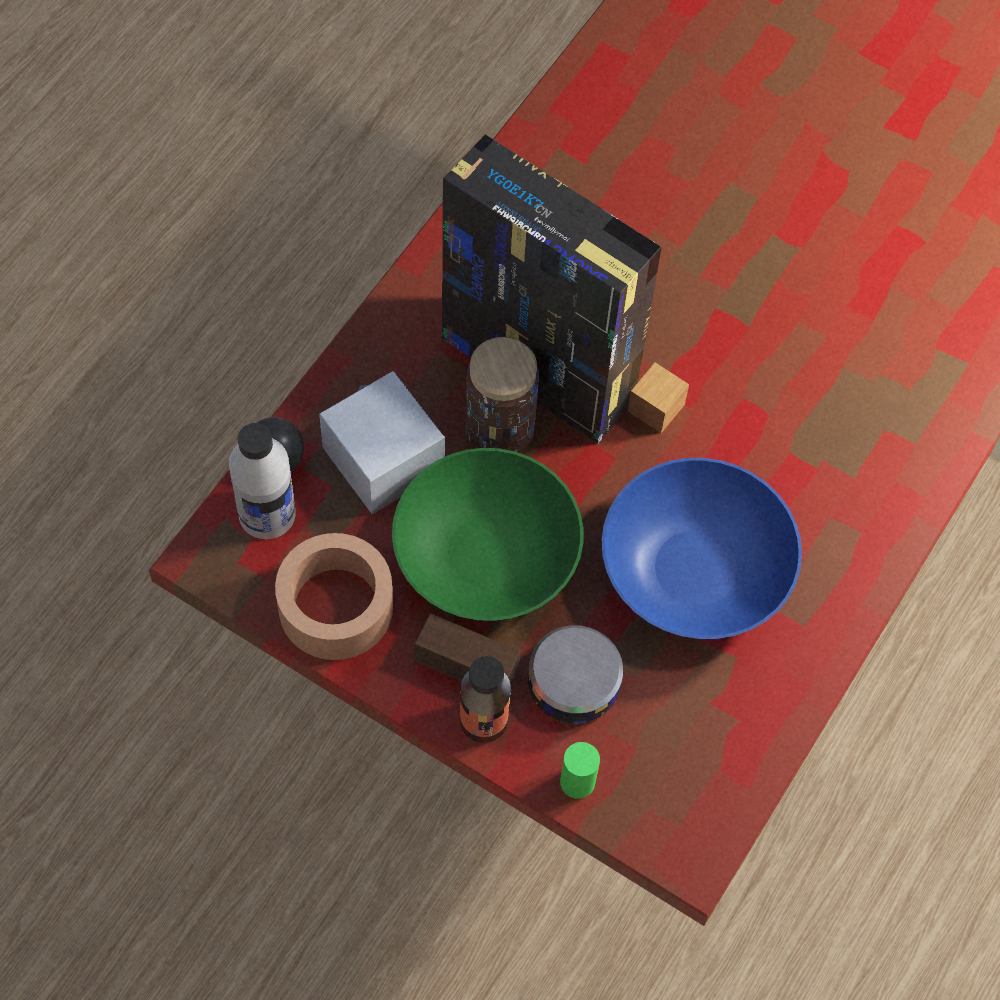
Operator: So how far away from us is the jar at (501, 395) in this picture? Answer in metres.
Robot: That's 1.88 m.
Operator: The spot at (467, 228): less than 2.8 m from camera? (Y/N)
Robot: Y
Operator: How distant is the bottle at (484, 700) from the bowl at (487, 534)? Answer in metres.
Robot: Roughly 0.22 m in a straight line.
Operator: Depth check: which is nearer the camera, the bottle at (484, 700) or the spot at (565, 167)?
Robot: The bottle at (484, 700).
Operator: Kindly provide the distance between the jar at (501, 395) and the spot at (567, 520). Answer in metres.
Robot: 0.14 m
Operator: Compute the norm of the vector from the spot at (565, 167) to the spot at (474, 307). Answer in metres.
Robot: Around 0.27 m, point to point.
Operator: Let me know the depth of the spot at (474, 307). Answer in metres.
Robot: About 1.94 m from the camera.
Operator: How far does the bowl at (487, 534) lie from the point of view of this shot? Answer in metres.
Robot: Its depth is about 1.94 m.
